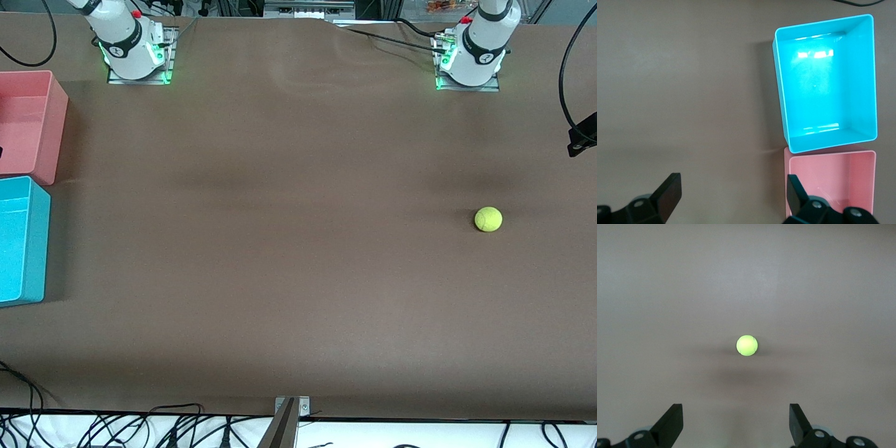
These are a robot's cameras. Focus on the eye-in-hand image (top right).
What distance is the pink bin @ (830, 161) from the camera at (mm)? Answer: Estimated at 583 millimetres.
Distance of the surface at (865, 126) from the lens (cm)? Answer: 50.0 centimetres, roughly.
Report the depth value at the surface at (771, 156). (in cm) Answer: I'd estimate 57.8 centimetres.
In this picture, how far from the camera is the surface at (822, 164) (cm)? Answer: About 58.3 centimetres.
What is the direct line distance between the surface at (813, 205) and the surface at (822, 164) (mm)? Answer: ~534 millimetres
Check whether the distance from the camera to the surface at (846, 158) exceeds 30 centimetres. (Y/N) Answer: Y
